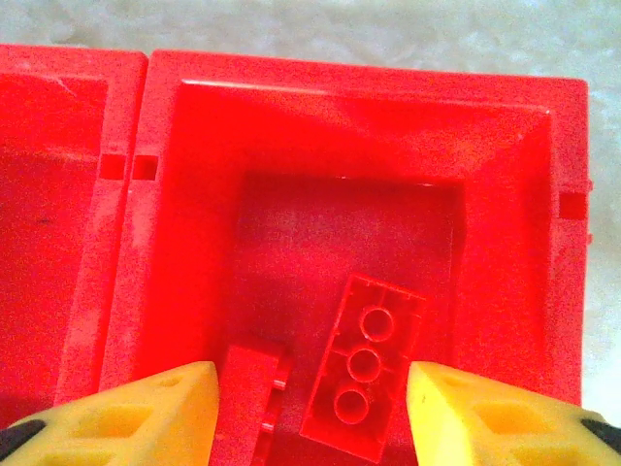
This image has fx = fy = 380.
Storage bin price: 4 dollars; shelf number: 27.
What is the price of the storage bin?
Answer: The storage bin costs 4 dollars.
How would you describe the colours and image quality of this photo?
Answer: Oversaturated and grainy
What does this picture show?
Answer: Two yellow gripper fingers reach into a red bin holding two red toy bricks, with part of another red bin to the left and a pale surface behind.
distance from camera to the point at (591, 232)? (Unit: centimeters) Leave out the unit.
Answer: 17.2
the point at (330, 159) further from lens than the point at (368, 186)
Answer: no
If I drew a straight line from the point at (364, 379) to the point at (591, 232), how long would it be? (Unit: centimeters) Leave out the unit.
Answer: 12.5
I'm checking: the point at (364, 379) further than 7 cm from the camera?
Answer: yes
